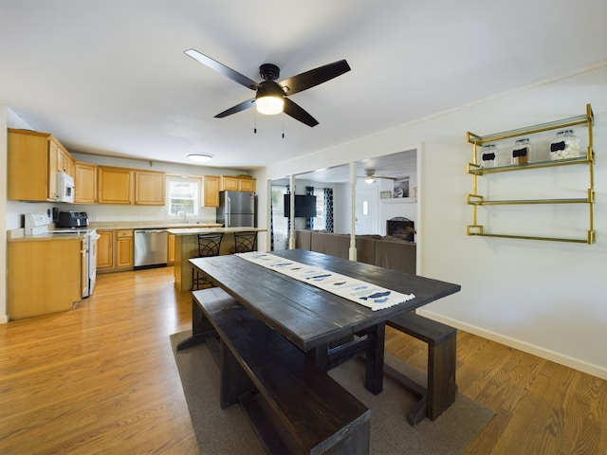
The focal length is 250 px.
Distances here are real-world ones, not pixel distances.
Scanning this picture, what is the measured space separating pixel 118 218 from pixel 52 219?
1256 mm

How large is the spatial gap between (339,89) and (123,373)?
2.94m

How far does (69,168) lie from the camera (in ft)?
13.5

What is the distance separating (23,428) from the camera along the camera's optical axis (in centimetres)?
144

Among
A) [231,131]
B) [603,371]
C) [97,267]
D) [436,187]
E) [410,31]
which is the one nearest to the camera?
[410,31]

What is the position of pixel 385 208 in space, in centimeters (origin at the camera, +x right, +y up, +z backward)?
(222, 53, -686)

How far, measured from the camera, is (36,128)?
340cm

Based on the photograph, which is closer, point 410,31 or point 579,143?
point 410,31

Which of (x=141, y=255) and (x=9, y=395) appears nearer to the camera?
(x=9, y=395)

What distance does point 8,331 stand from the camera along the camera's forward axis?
256 centimetres

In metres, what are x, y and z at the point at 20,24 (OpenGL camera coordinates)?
(-1.73, 1.24, -1.55)

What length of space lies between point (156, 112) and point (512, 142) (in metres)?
3.66

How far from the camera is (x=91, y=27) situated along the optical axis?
1576mm

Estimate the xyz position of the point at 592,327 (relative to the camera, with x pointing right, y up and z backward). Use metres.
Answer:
(2.25, -0.78, -1.97)

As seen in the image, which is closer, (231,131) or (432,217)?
(432,217)

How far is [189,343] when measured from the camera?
230 centimetres

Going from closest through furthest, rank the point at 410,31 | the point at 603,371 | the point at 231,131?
the point at 410,31
the point at 603,371
the point at 231,131

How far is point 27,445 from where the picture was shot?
1.33 m

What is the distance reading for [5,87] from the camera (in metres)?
2.33

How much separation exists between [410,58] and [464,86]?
2.49ft

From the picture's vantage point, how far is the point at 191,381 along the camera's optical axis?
1863 millimetres

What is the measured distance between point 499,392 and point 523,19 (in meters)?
2.39

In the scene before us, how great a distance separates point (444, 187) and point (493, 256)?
851 mm
